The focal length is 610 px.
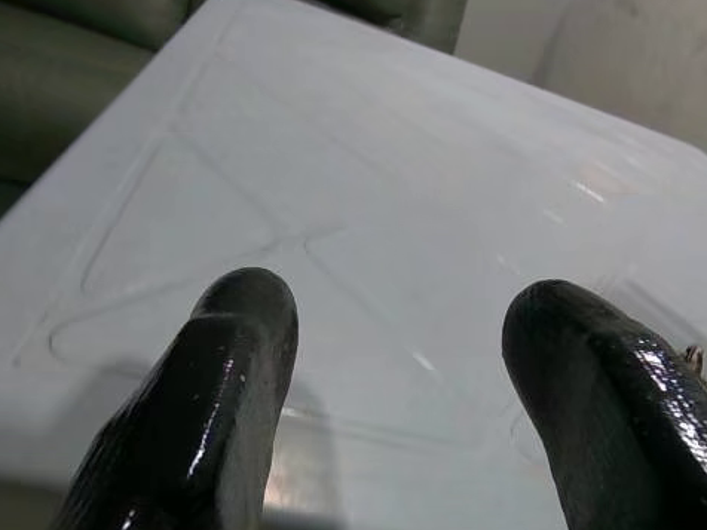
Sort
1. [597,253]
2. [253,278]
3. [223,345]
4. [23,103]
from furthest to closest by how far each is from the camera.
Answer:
[23,103]
[597,253]
[253,278]
[223,345]

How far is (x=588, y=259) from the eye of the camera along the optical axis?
1.202ft

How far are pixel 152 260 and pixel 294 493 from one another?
0.338 ft

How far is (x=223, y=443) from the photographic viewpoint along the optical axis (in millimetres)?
63

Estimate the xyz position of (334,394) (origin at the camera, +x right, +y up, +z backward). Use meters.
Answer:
(-0.006, -0.040, -0.188)

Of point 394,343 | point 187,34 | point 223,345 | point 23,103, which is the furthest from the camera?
point 23,103

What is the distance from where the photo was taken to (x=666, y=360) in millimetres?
72

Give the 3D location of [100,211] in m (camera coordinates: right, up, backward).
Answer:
(-0.096, 0.020, -0.229)

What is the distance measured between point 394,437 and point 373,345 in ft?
0.140

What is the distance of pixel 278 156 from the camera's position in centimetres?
33.6

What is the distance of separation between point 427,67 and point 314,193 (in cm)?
48.4

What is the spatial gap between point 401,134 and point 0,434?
1.201ft

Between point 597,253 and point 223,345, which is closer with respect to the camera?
point 223,345

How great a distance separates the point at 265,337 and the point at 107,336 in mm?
110

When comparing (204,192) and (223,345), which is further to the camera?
(204,192)

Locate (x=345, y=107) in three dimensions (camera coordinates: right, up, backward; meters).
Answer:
(-0.006, 0.120, -0.460)

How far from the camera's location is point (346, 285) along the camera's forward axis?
0.802 feet

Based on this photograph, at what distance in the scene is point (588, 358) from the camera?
0.254 feet

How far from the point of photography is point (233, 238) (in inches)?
9.69

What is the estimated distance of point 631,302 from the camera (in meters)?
0.334

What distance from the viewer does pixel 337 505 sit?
0.152 meters

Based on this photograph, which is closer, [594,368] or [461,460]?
[594,368]

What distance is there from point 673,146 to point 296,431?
0.879 meters
